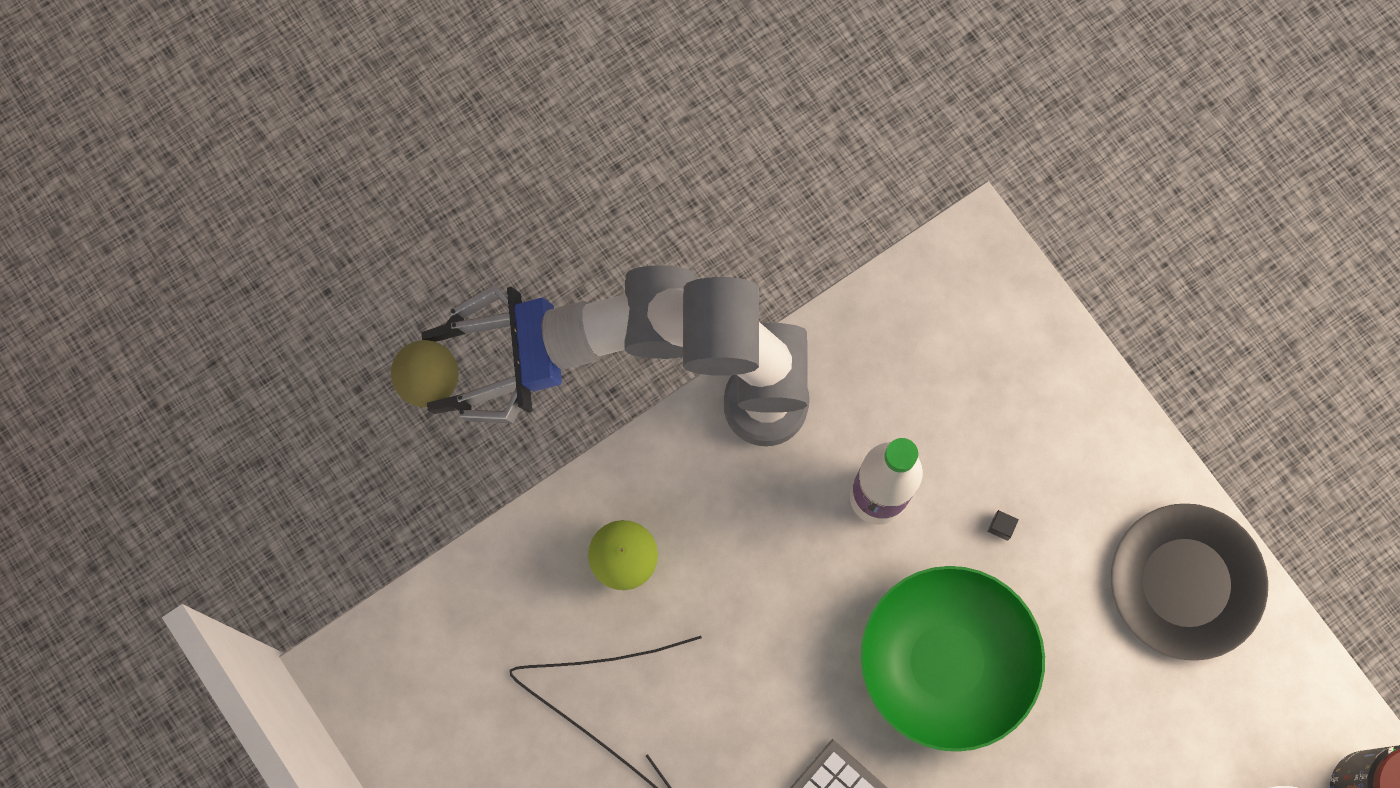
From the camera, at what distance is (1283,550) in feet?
9.528

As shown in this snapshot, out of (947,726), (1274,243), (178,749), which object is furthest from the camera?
(1274,243)

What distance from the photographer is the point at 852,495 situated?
2025mm

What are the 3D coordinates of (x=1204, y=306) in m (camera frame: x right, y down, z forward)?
(0.770, -0.133, 2.988)

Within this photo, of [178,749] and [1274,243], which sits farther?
[1274,243]

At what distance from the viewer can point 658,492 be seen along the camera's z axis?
205.3 cm

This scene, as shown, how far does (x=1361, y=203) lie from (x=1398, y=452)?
39.3cm

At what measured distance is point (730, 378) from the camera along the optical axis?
80.66 inches

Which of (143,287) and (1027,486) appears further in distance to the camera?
(143,287)

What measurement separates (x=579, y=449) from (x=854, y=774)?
1057 mm

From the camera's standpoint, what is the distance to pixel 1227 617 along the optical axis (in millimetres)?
2021

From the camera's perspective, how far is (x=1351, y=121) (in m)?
3.057

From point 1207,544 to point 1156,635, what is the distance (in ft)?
0.371

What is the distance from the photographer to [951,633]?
6.623ft

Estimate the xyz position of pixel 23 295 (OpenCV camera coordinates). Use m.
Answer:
(-1.028, -0.150, 2.976)

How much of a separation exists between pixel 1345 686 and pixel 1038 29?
139.1 cm

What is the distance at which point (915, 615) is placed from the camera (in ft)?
6.621
